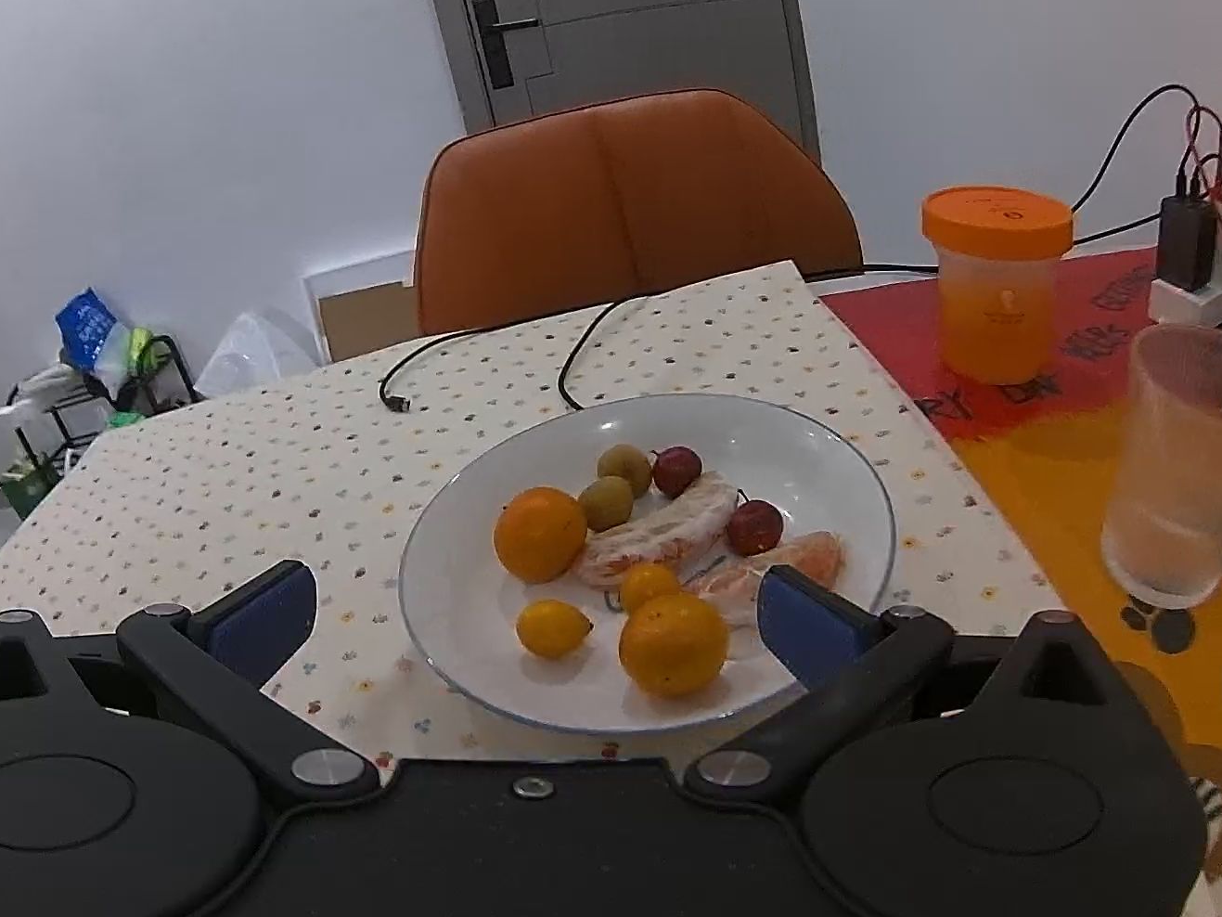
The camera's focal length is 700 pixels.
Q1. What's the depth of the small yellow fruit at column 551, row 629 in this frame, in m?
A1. Around 0.263 m.

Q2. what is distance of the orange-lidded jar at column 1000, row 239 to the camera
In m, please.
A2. Around 0.317 m.

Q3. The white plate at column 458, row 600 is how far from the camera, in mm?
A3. Around 292 mm.

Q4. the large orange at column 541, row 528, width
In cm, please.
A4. Around 3.8 cm.

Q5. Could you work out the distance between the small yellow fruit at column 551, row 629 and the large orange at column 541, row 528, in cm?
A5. Around 4.9 cm.

